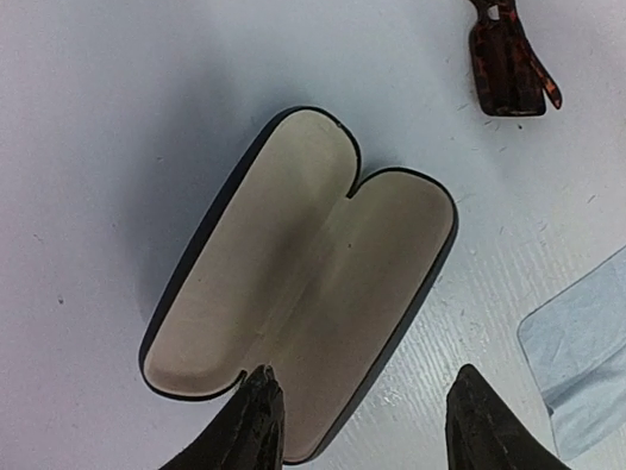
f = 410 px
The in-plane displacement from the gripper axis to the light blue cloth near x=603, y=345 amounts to 0.160 metres to the right and 0.115 metres down.
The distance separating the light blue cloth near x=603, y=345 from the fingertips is 0.220 metres.
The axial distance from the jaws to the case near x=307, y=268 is 0.102 metres.
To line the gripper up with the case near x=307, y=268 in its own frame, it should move 0.031 metres to the left and 0.041 metres down.
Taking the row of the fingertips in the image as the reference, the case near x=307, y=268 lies above it.
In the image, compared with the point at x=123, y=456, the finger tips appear higher.
